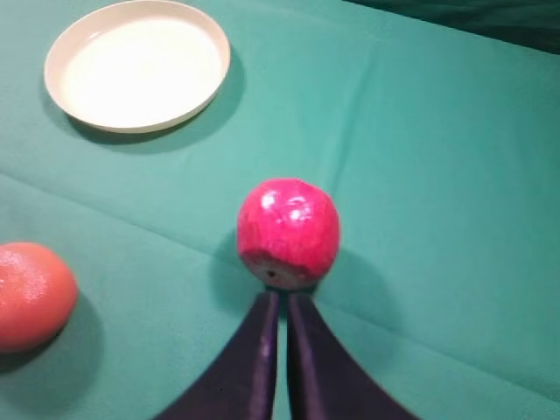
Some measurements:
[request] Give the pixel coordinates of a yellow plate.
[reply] 136,64
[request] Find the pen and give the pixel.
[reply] I don't see a pen.
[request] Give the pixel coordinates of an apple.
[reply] 288,231
